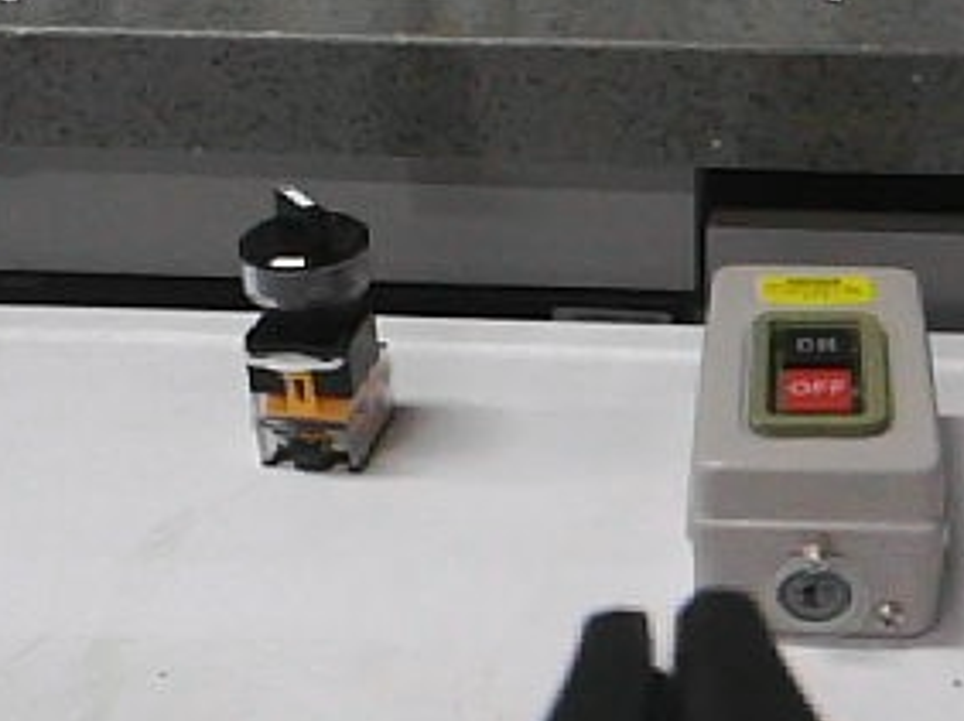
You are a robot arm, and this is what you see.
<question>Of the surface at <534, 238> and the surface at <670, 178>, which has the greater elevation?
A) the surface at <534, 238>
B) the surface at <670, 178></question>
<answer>B</answer>
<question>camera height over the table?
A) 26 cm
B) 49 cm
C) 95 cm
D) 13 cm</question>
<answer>A</answer>
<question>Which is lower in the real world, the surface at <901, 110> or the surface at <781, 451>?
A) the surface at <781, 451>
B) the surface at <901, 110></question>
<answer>A</answer>
